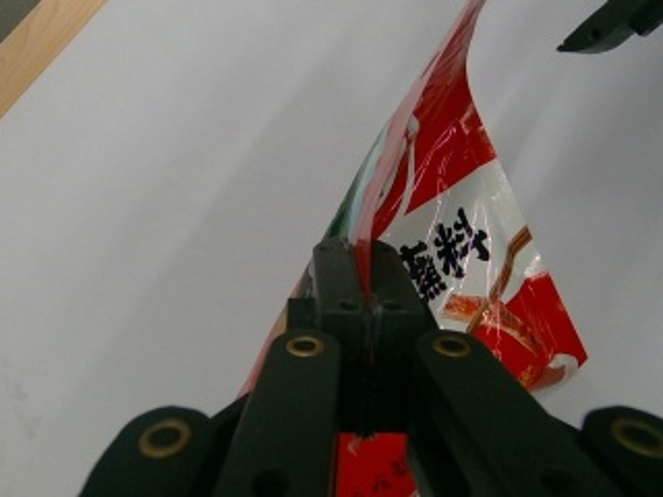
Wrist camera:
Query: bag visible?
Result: yep
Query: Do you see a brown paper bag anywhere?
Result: nope
